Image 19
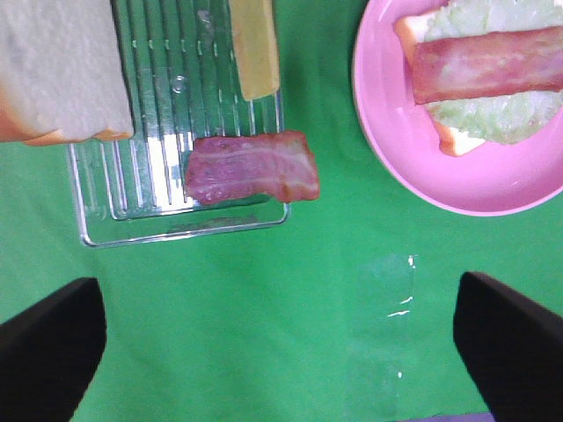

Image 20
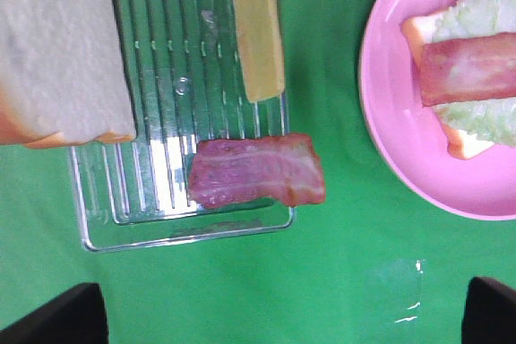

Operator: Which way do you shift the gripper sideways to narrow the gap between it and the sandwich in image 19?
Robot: right
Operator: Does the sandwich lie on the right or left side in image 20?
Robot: right
